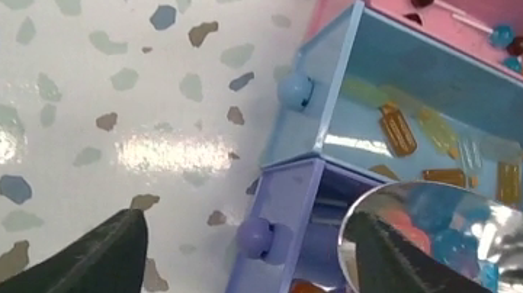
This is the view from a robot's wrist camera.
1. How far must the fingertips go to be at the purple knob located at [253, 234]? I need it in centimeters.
10.8 centimeters
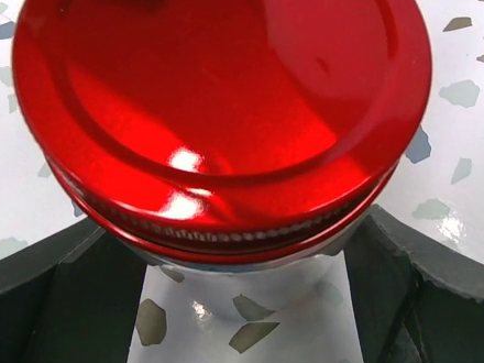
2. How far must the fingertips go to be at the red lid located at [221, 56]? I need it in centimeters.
9.1 centimeters
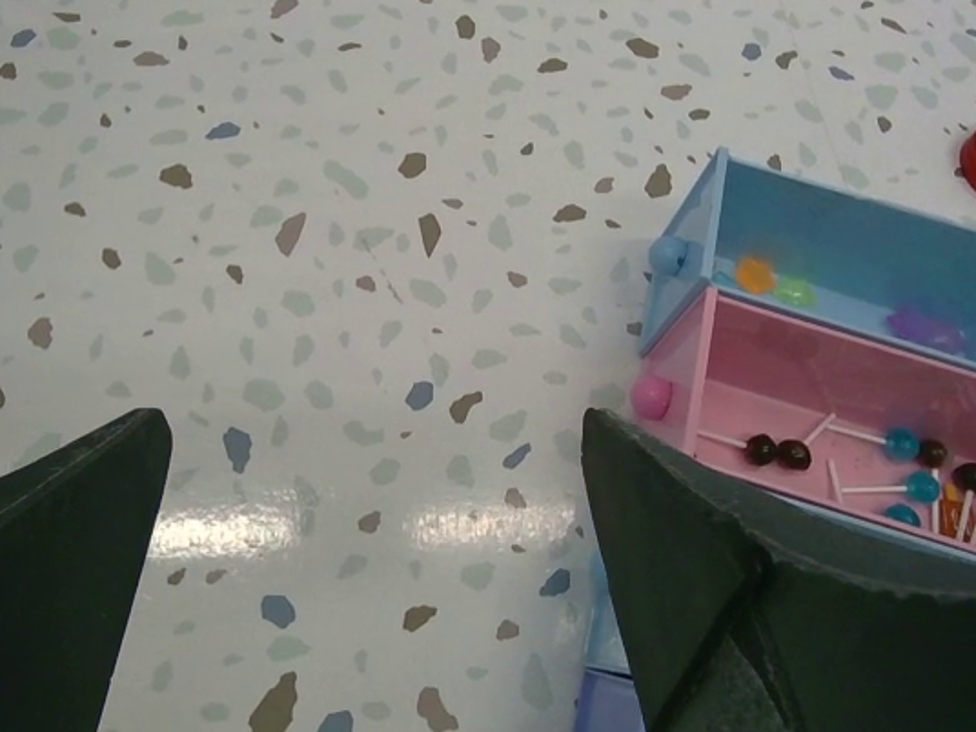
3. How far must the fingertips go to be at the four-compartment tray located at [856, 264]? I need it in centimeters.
31.7 centimeters
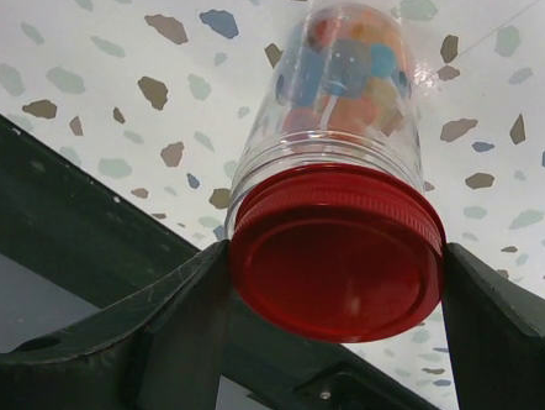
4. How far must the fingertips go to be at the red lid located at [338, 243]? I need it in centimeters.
1.0 centimeters
